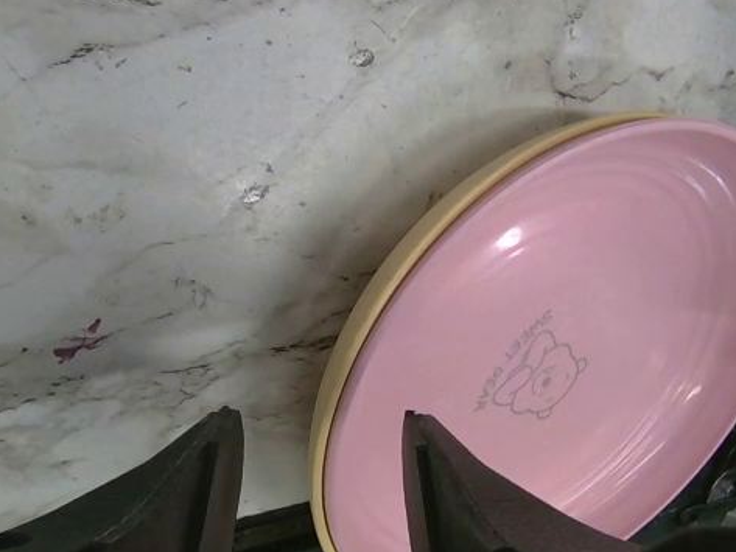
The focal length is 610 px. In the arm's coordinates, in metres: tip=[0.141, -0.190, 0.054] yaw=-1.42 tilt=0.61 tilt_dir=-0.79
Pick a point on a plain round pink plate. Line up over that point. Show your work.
Plain round pink plate: pixel (587, 327)
Where the gripper would land: (254, 348)
Offset right in the picture ≈ 0.127 m
Offset up in the picture ≈ -0.018 m, after correcting for the viewing angle (in raw pixels, the point is above the landing spot)
Picture right, in the arm's axes = (cos(yaw), sin(yaw)) = (cos(-1.42), sin(-1.42)) = (0.150, -0.989)
Picture up, in the arm's axes = (-sin(yaw), cos(yaw)) = (0.989, 0.150)
Move = offset right × picture right + offset up × picture up = 0.127 × (0.150, -0.989) + (-0.018) × (0.989, 0.150) = (0.001, -0.128) m
Goal = tip + move = (0.141, -0.190) + (0.001, -0.128) = (0.142, -0.318) m
Distance to move = √(0.001² + (-0.128)²) = 0.128 m
Lined up before the move (within 0.02 m)? 0.128 ≥ 0.02, so no
